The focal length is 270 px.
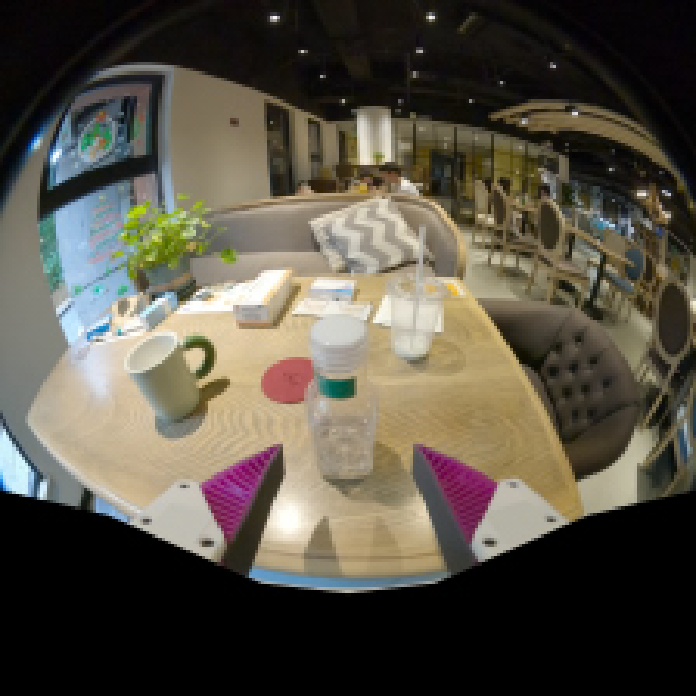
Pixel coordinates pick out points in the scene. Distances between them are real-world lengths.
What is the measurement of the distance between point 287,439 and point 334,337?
0.174 m

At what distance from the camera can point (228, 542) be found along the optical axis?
0.065m

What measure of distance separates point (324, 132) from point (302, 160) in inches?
62.44

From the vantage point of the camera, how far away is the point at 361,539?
19.9cm

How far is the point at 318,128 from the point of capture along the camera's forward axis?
4336mm

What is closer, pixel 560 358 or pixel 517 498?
pixel 517 498

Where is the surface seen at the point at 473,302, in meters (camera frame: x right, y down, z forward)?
(0.273, -0.096, 0.544)

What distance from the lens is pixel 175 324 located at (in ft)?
1.707

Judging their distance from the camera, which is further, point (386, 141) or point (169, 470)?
point (386, 141)

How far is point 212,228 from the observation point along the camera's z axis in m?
1.470

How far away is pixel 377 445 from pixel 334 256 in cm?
116.0

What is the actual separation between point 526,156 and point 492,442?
268.89 inches

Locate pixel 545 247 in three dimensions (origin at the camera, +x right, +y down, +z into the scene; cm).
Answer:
(166.0, -84.5, 171.6)

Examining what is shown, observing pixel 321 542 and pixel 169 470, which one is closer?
pixel 321 542

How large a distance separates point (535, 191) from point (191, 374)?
22.832ft

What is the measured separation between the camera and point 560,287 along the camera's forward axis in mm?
2324

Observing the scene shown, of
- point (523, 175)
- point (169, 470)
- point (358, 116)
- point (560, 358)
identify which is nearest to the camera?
point (169, 470)

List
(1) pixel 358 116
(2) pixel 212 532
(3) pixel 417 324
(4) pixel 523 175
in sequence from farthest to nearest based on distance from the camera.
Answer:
(4) pixel 523 175, (1) pixel 358 116, (3) pixel 417 324, (2) pixel 212 532

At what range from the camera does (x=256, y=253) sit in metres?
1.518

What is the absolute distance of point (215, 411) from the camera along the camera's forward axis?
326 millimetres

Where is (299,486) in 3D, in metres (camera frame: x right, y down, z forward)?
(-0.049, 0.140, 0.246)

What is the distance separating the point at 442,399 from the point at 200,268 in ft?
5.141

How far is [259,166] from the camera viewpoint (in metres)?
2.640
